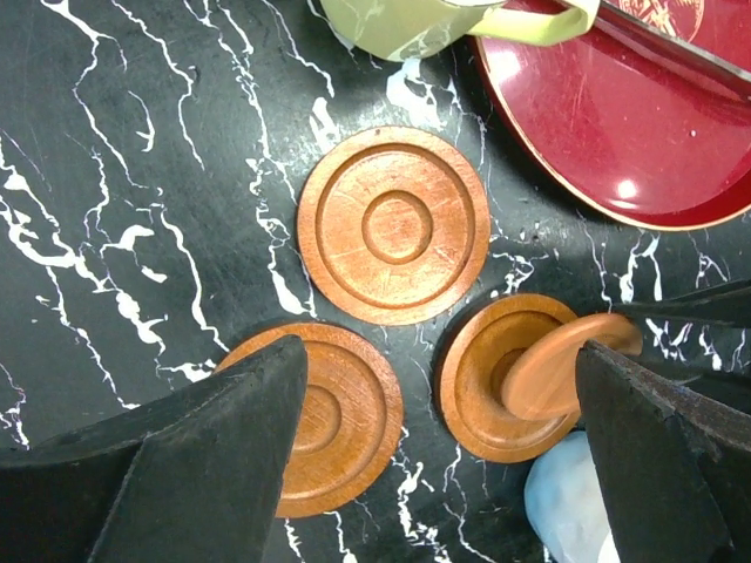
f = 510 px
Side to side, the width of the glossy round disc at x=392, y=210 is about 10.6 cm.
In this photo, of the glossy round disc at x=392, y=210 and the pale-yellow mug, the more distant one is the glossy round disc.
